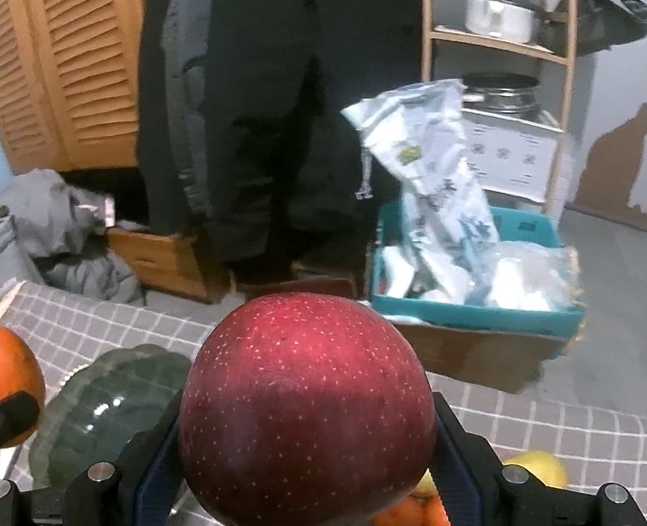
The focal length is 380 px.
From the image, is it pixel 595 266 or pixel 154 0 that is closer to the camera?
pixel 154 0

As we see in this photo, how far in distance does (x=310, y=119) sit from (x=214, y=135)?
0.165 meters

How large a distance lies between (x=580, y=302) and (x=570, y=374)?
0.458 m

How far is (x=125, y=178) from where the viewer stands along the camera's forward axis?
1.040 meters

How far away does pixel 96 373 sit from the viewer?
389mm

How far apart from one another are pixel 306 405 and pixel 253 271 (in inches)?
34.59

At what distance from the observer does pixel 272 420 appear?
67 mm

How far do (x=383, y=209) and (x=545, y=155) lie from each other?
0.350m

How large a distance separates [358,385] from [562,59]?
0.773m

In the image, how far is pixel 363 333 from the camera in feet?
0.270

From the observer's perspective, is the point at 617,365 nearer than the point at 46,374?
No

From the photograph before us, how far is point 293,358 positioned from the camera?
0.073 meters

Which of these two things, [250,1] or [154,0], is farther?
[154,0]

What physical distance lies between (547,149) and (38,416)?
31.86 inches

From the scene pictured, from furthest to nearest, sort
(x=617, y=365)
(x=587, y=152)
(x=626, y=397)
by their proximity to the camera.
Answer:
(x=587, y=152), (x=617, y=365), (x=626, y=397)

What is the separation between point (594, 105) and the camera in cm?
113.1

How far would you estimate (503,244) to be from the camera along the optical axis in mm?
535

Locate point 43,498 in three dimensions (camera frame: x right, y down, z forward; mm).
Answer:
(-62, 50, 54)

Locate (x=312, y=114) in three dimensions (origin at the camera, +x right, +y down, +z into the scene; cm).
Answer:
(-1.6, -24.9, 60.1)

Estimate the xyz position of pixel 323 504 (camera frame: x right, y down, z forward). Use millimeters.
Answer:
(0, 49, 65)

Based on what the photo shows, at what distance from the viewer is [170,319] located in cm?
47.9

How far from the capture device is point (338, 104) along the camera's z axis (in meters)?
0.564

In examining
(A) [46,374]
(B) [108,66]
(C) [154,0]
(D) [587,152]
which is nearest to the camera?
(A) [46,374]
